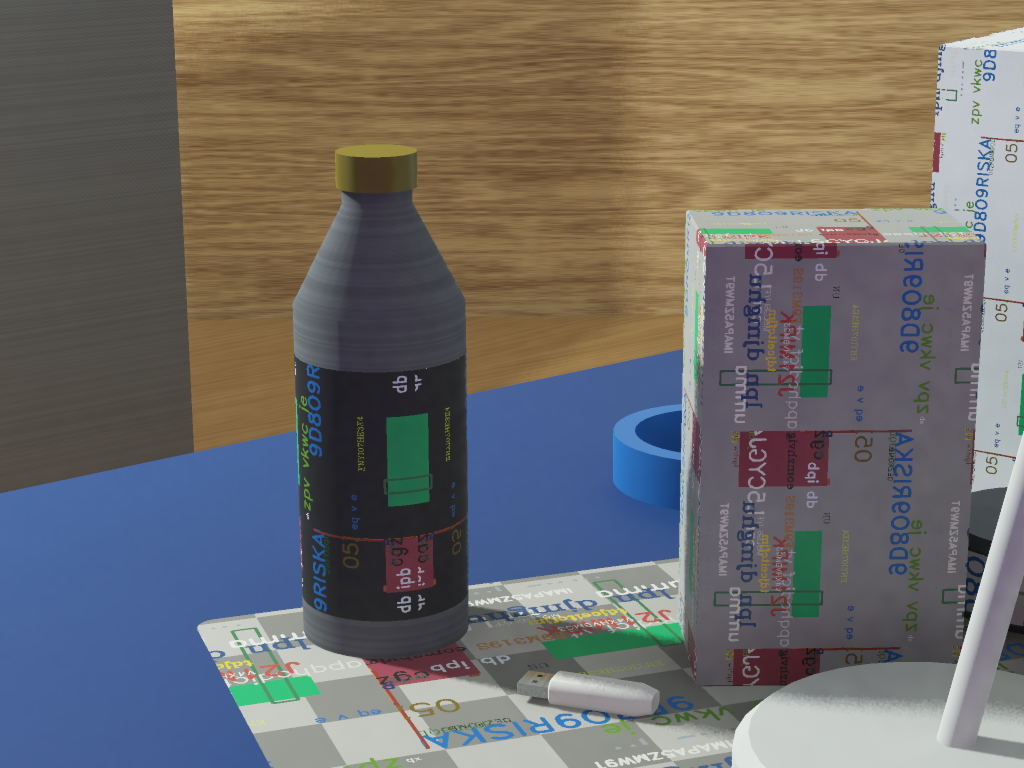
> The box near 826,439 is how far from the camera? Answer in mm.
approximately 707 mm
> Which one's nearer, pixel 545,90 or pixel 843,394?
pixel 843,394
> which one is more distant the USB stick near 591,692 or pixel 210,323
pixel 210,323
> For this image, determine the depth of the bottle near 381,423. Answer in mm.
approximately 732 mm
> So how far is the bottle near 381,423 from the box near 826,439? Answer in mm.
approximately 159 mm
